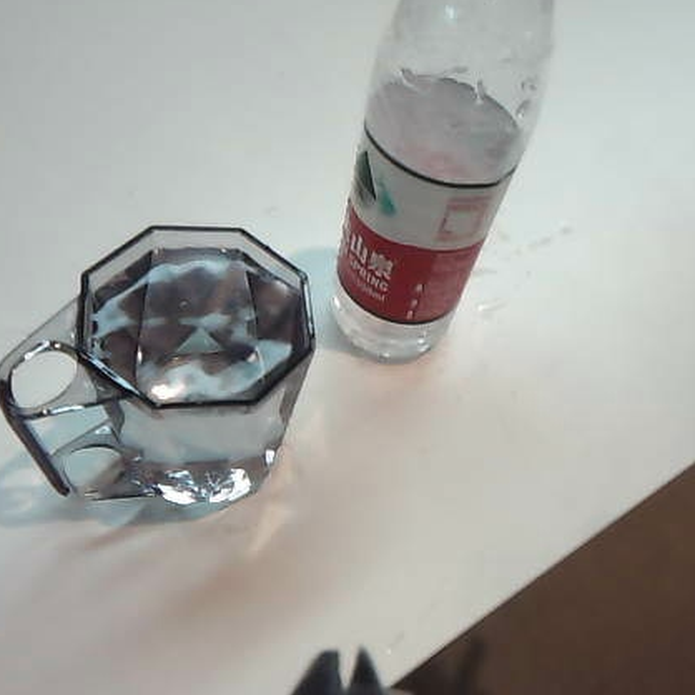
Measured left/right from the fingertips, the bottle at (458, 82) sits 2.1 cm to the right.
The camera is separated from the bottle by 26.9 cm.
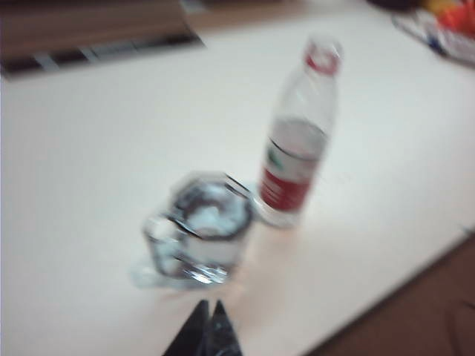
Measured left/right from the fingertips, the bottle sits 6.7 cm to the right.
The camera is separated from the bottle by 33.3 cm.
